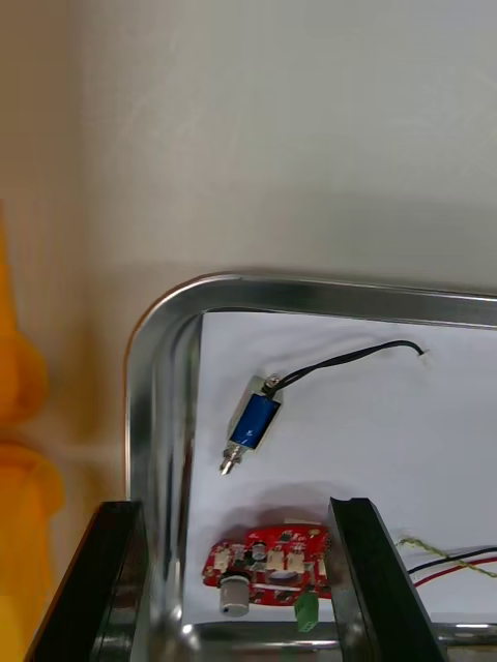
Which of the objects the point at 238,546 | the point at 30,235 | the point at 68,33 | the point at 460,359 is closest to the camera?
the point at 68,33

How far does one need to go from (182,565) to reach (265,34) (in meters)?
0.254

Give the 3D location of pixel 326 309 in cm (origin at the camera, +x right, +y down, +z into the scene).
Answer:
(3.0, -0.4, 14.1)

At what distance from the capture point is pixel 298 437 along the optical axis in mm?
196

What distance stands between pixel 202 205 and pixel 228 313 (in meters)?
0.044

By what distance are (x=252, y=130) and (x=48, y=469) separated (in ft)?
0.591

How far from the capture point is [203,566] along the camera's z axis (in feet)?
0.747

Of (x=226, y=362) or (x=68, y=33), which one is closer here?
(x=68, y=33)

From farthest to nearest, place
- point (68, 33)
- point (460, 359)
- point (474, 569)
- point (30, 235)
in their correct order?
point (474, 569) > point (460, 359) > point (30, 235) > point (68, 33)

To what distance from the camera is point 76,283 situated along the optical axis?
0.539 feet

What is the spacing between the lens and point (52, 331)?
17.2cm

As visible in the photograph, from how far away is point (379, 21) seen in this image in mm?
135

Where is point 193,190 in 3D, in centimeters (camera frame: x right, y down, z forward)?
(-1.7, -4.9, 15.3)

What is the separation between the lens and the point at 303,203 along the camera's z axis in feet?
0.514

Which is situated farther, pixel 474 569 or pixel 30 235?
pixel 474 569

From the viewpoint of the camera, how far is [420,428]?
0.652ft

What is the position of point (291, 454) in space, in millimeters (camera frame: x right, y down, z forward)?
(26, 66, 200)

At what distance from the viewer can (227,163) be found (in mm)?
150

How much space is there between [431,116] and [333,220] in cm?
5.0

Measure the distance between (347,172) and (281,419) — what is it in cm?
11.1

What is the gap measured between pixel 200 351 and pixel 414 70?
132 millimetres

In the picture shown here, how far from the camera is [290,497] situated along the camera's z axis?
0.211m

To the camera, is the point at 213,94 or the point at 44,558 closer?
the point at 213,94
